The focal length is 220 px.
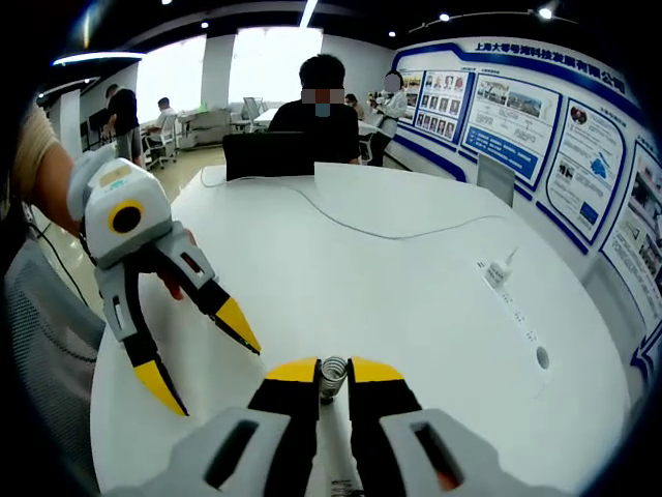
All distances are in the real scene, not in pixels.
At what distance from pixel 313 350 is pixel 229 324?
3.42 inches

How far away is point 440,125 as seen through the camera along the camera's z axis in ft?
7.782

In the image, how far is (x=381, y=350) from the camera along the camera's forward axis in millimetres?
202

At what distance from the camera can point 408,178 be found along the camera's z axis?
64.1cm

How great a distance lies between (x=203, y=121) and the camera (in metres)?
3.073

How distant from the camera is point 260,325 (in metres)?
0.206

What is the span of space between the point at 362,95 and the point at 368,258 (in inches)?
176.01

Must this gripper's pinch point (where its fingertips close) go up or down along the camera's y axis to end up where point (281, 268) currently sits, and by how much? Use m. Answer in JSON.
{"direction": "up", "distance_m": 0.046}

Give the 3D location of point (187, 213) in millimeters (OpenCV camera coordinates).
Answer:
(-280, -81, 342)

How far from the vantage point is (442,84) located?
6.775 ft

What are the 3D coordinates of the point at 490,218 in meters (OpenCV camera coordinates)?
(0.474, -0.113, 0.534)

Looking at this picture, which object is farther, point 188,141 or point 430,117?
point 188,141

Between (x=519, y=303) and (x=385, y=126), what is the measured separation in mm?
2240

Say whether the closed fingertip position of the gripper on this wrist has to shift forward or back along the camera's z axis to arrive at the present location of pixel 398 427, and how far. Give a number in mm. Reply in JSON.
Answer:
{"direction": "back", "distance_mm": 79}

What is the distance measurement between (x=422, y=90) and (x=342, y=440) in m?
3.878

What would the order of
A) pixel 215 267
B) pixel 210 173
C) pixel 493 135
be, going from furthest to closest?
1. pixel 493 135
2. pixel 210 173
3. pixel 215 267

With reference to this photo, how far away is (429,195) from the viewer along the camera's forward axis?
0.561 metres

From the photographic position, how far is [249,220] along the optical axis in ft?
1.139

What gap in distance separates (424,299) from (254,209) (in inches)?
12.53

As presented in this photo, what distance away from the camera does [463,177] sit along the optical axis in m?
2.182

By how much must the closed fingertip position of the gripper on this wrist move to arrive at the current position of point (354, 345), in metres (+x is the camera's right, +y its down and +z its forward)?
(0.016, 0.027, 0.079)

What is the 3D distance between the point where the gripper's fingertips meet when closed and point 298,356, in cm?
8.0

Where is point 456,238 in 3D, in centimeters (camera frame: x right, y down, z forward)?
(25.0, -3.6, 39.8)

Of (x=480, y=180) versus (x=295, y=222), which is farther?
(x=480, y=180)

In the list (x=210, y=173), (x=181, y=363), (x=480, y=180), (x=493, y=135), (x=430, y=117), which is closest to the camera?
(x=181, y=363)

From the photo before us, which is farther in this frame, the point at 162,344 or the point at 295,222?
the point at 295,222

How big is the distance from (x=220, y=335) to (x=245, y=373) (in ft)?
0.157
